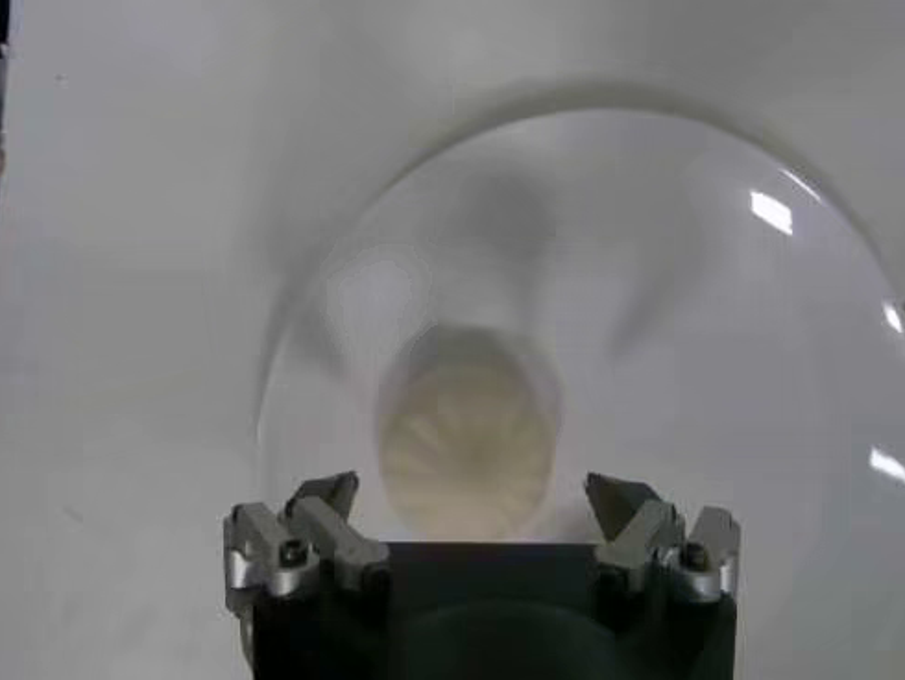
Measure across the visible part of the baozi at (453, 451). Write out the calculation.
Physical size ≈ 8.2 cm
Endpoints: (381, 451), (551, 451)
Size in the image = 551 − 381 = 170 px
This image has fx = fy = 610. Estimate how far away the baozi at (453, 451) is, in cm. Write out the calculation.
Depth = focal length × physical size / size in the image = 610 × 8.2 / 170 = 29.4 cm
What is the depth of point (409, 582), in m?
0.148
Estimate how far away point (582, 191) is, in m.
0.276
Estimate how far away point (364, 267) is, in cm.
26.6
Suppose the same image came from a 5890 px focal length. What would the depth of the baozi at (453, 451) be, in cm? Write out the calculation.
Depth = focal length × physical size / size in the image = 5890 × 8.2 / 170 = 284.1 cm
